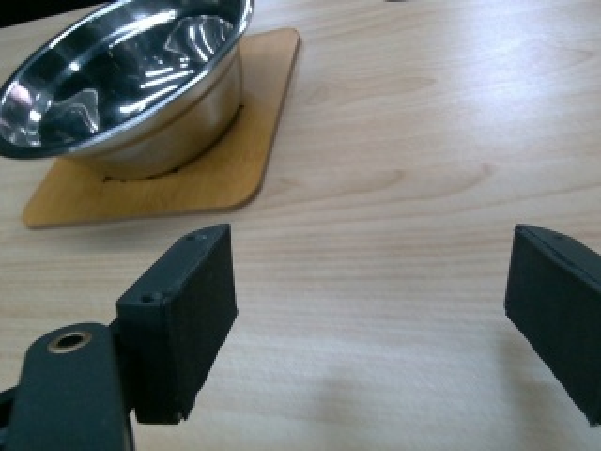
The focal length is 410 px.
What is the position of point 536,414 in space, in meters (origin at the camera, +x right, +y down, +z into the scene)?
(0.062, 0.050, 0.101)

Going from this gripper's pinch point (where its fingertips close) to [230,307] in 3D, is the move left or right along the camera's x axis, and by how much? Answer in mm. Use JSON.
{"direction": "left", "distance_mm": 35}

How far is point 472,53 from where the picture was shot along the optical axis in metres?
0.192

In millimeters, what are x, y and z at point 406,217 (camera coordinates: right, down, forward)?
(40, -3, 151)

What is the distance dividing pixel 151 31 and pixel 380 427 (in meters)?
0.240

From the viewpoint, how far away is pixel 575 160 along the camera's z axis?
0.139 metres

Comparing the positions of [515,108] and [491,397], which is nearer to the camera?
[491,397]

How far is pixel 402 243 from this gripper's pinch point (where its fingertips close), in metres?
0.039

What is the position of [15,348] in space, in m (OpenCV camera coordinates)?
(-0.118, 0.051, 0.181)

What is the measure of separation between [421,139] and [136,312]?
0.455ft

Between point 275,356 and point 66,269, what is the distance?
12.0 centimetres

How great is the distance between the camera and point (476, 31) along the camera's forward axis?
201 mm

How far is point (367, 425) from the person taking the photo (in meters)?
0.115

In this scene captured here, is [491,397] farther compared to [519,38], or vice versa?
[519,38]

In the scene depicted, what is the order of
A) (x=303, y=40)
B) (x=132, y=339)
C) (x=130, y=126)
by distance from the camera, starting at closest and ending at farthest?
(x=132, y=339), (x=130, y=126), (x=303, y=40)

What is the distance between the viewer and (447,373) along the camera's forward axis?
0.378ft

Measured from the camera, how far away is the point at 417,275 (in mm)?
136

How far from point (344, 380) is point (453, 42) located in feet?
0.569

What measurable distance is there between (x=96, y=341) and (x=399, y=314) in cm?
9.1

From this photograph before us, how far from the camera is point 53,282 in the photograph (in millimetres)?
198

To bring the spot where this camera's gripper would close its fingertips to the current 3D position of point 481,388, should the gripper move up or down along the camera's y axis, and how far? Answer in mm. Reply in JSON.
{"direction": "down", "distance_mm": 39}

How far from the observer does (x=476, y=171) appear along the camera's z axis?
0.152m

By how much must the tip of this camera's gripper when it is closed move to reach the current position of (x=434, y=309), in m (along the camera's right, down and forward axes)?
(0.024, 0.020, 0.016)

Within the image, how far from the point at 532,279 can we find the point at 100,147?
157 mm

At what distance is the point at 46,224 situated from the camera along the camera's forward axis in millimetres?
222

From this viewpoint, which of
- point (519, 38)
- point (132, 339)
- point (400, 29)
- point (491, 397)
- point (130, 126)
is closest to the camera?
point (132, 339)

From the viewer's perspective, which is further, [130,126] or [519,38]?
[519,38]
